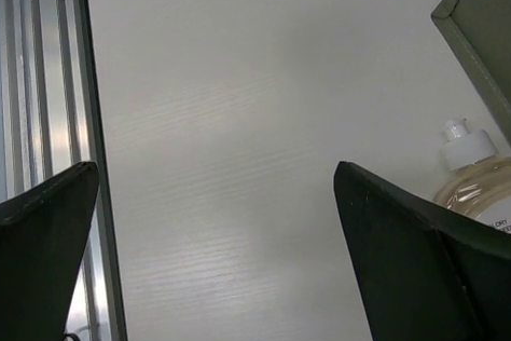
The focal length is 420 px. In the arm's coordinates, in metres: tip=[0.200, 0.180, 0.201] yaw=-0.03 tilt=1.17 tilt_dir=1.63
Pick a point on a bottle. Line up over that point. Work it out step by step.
Bottle: at (510, 194)
Spot straight below the gripper: (269, 212)
Gap right in the image ≈ 0.151 m
Gap up in the image ≈ 0.003 m
Image right, in the arm's axes = (cos(yaw), sin(yaw)) = (cos(-0.03), sin(-0.03)) = (1.000, -0.030)
Image up, in the arm's axes = (-sin(yaw), cos(yaw)) = (0.030, 1.000)
Move = gap right · image right + gap up · image up = 0.151 · (1.000, -0.030) + 0.003 · (0.030, 1.000) = (0.151, -0.002) m
Target = tip + move = (0.200, 0.180) + (0.151, -0.002) = (0.351, 0.178) m
Distance to move = √(0.151² + (-0.002)²) = 0.151 m
Lined up before moving (within 0.02 m)? 0.151 ≥ 0.02, so no
